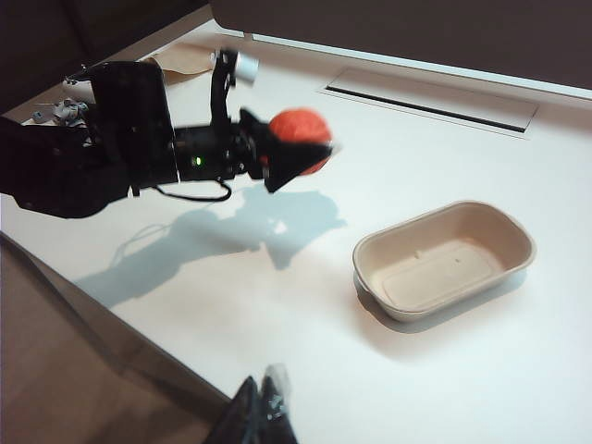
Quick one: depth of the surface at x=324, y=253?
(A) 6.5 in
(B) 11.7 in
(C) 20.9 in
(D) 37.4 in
(C) 20.9 in
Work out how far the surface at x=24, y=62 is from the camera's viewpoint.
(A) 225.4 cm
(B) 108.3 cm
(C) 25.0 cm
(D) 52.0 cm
(A) 225.4 cm
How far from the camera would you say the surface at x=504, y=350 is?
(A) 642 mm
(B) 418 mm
(B) 418 mm
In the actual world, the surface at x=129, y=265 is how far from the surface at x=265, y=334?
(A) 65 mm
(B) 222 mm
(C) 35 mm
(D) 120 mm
(B) 222 mm
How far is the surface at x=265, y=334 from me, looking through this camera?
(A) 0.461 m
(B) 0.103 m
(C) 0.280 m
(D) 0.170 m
(A) 0.461 m
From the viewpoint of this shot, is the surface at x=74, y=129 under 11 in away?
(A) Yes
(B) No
(B) No
